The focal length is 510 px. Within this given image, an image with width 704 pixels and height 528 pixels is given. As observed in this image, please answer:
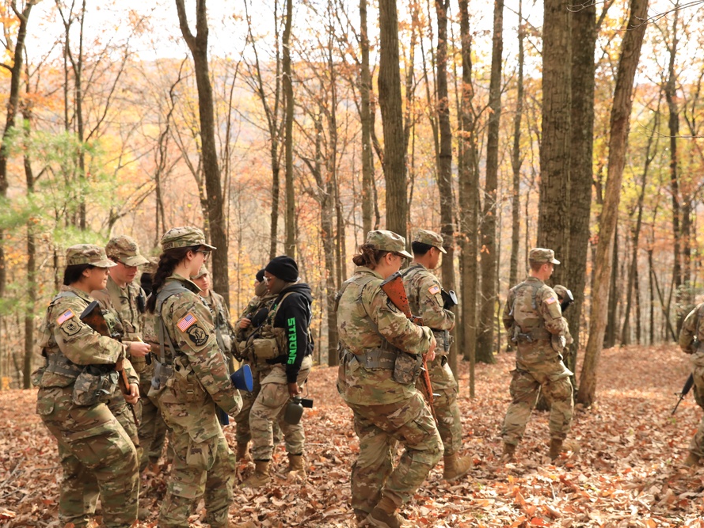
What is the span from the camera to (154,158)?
23089mm

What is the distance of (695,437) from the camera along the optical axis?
609 cm

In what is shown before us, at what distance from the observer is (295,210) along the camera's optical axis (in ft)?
76.2

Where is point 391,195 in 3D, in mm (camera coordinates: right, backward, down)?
(546, -7060, -950)

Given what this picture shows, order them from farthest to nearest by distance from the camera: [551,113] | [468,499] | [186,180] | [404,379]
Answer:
[186,180], [551,113], [468,499], [404,379]

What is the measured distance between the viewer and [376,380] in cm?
397

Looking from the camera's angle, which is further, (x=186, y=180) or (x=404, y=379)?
(x=186, y=180)

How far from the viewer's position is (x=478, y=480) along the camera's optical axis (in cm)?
546

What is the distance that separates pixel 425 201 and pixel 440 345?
1807 cm

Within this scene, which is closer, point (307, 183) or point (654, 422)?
point (654, 422)

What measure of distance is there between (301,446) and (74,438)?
247cm

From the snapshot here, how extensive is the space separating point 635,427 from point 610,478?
3.33 meters

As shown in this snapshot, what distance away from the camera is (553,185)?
8320mm

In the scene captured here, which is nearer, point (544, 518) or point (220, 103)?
point (544, 518)

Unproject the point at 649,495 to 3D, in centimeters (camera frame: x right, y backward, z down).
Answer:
(278, -479, 216)

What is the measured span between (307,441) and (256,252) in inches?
1316

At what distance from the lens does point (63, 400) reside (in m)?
3.75

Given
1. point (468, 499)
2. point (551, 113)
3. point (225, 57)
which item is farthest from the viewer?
point (225, 57)

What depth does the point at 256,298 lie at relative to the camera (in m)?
5.77

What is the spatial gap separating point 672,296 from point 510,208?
374 inches

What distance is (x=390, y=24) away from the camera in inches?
272

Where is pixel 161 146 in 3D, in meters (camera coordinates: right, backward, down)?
(-8.23, -22.17, -5.08)

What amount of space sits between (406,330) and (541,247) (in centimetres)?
575
